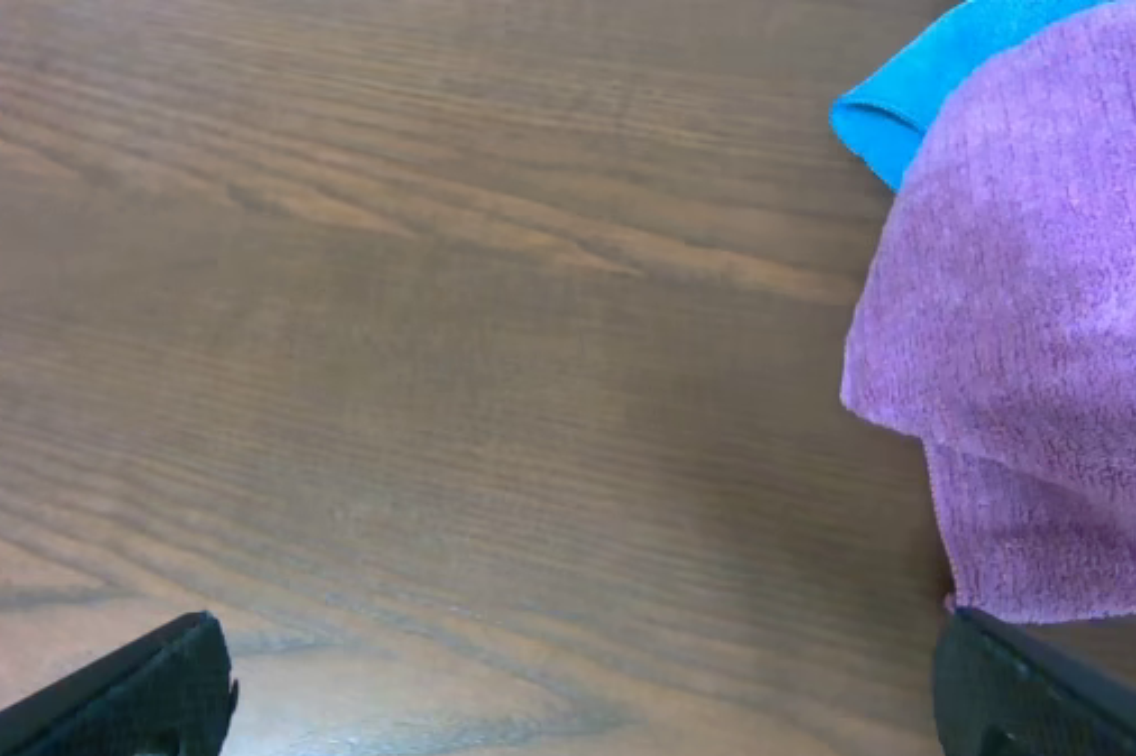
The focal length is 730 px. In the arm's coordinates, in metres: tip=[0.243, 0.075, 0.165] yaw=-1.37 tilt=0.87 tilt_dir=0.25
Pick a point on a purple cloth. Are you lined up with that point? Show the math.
Purple cloth: at (1047, 337)
Where the gripper would land if lowered vertically: (599, 718)
Error right in the picture ≈ 0.158 m
Error up in the picture ≈ 0.122 m
Picture right, in the arm's axes = (cos(yaw), sin(yaw)) = (cos(-1.37), sin(-1.37)) = (0.199, -0.980)
Picture up, in the arm's axes = (-sin(yaw), cos(yaw)) = (0.980, 0.199)
Move = error right × picture right + error up × picture up = 0.158 × (0.199, -0.980) + 0.122 × (0.980, 0.199) = (0.151, -0.131) m
Target = tip + move = (0.243, 0.075) + (0.151, -0.131) = (0.394, -0.056) m
Length of the move = √(0.151² + (-0.131)²) = 0.200 m
Lined up (within 0.02 m)? 0.200 ≥ 0.02, so no
